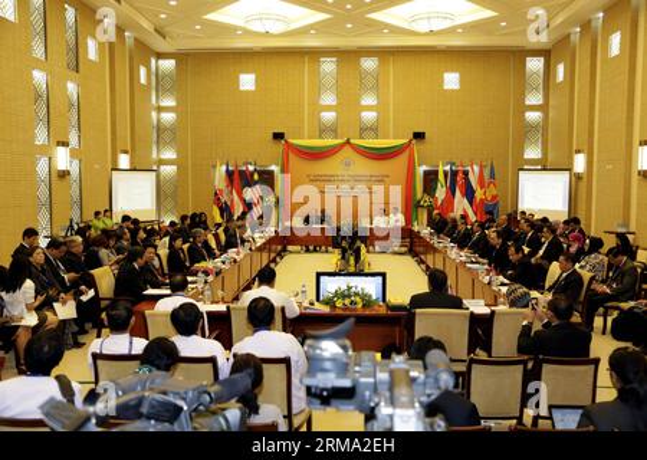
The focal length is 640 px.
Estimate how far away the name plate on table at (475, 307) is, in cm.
562.1
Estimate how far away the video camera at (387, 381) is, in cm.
147.9
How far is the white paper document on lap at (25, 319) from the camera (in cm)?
549.6
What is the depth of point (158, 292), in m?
6.180
